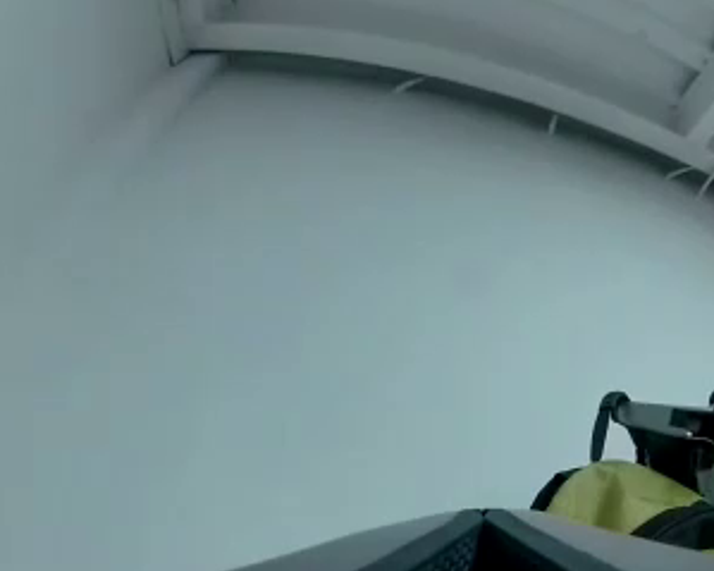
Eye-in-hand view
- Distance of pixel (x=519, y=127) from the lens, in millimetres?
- 1044 millimetres
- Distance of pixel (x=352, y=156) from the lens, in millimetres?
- 981 millimetres
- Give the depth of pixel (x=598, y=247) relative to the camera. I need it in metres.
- 0.797 metres
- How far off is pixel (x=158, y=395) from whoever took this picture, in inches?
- 28.9 inches
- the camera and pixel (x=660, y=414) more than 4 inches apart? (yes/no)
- Yes
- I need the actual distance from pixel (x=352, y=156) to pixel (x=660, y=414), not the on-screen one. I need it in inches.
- 36.2 inches
